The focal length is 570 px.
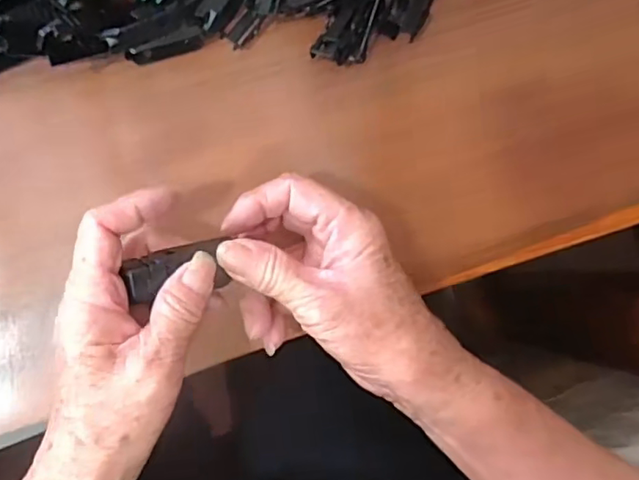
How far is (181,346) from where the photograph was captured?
0.798 feet

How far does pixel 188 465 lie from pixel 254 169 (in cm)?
29.7

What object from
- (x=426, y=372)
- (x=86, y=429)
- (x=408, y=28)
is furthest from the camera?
(x=408, y=28)

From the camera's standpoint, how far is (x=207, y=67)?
0.334 meters

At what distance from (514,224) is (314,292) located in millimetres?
163

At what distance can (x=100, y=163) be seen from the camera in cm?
32.0

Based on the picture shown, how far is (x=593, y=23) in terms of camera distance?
38.8cm

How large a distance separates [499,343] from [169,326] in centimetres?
77.7

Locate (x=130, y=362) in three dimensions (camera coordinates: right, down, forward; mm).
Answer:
(-80, 52, 233)

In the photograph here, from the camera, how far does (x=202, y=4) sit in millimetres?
312

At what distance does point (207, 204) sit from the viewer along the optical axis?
1.084 ft

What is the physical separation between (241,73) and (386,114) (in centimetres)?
9.0

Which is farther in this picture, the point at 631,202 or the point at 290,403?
the point at 290,403

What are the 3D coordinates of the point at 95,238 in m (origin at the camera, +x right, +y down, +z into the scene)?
(-0.099, -0.001, 0.242)

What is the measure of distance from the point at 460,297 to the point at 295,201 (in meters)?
0.734

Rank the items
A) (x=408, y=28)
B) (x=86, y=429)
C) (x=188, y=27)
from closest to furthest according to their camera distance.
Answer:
(x=86, y=429)
(x=188, y=27)
(x=408, y=28)

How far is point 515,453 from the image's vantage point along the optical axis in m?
0.282

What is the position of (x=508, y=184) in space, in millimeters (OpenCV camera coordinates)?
(113, -34, 373)

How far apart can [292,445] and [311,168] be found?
292 millimetres

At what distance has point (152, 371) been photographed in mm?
231

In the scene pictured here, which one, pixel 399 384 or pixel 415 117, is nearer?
pixel 399 384

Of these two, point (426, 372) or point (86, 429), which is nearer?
point (86, 429)

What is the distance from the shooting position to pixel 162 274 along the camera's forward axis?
0.847 feet
